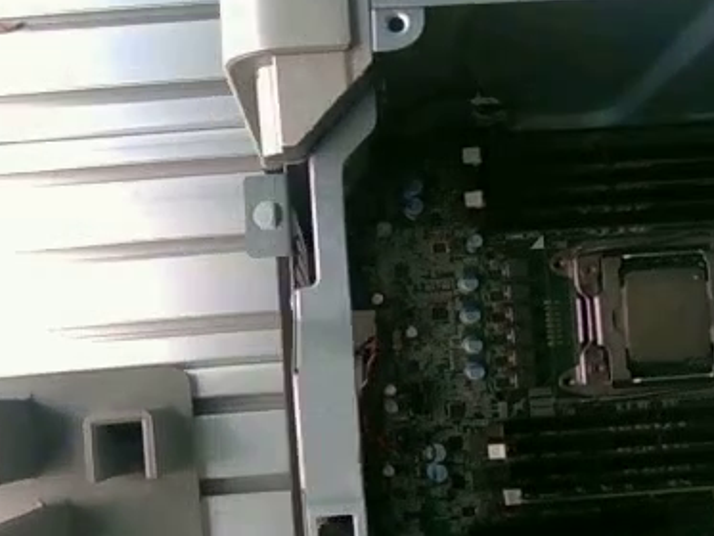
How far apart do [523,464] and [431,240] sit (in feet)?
0.371

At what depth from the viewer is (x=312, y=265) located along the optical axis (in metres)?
0.226

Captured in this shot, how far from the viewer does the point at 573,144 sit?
370mm

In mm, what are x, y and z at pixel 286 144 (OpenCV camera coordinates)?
(-20, -34, 217)

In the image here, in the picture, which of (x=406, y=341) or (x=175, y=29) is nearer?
(x=406, y=341)

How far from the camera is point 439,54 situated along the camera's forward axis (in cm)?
28.3

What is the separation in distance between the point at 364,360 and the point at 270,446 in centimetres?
7.0

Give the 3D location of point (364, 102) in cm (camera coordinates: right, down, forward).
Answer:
(0.2, -4.9, 23.2)

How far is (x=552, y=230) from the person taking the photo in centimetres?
36.4

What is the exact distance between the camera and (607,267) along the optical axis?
356 mm

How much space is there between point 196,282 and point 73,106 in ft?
0.355

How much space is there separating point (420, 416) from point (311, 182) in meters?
0.160

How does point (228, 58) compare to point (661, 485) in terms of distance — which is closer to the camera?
point (228, 58)

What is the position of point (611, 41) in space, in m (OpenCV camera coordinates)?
(0.093, -0.082, 0.285)

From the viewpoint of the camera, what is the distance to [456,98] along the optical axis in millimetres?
327

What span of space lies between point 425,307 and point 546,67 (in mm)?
117

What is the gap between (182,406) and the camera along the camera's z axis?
0.364 metres

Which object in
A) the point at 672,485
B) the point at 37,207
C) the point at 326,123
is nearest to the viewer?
the point at 326,123

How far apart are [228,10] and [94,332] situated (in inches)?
8.01

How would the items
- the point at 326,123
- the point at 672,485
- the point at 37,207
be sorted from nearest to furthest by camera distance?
the point at 326,123 < the point at 672,485 < the point at 37,207

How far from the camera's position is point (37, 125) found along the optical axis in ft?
1.276

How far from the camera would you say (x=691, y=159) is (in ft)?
1.213

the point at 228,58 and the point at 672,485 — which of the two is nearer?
the point at 228,58
